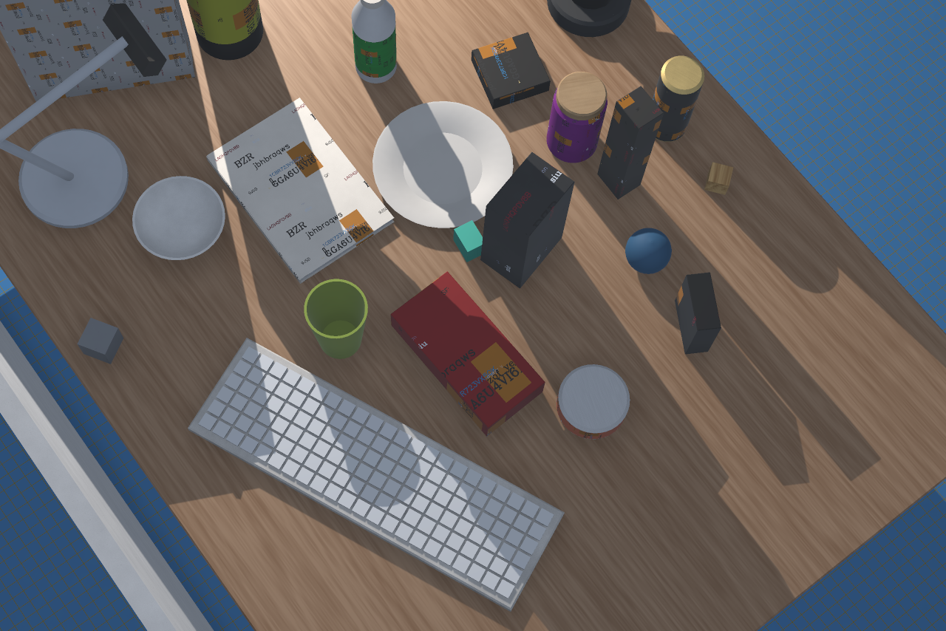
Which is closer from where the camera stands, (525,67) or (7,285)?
(525,67)

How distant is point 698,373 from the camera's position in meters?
1.81

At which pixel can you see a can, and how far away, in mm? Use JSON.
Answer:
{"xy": [593, 401], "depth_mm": 1752}

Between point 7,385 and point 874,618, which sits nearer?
point 7,385

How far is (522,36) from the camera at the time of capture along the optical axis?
193.0 cm

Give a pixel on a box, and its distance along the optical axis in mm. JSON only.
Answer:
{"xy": [467, 353], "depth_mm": 1762}

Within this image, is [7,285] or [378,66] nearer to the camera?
[378,66]

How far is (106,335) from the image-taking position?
1.76 metres

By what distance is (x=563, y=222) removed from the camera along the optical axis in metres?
1.80

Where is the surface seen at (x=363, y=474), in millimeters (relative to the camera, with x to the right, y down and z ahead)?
(-128, 185, 1730)

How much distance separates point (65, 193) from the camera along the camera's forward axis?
1.84 metres

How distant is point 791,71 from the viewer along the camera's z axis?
292.1cm

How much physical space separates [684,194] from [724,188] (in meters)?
0.05

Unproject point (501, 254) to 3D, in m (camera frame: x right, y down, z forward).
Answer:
(0.034, -0.073, 1.784)

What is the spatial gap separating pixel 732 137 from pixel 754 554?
0.54 metres

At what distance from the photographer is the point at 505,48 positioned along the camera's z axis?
192.3 cm

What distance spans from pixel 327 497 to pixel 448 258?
1.110 feet

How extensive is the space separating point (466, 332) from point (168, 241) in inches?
15.40

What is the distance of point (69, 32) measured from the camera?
1.77 meters
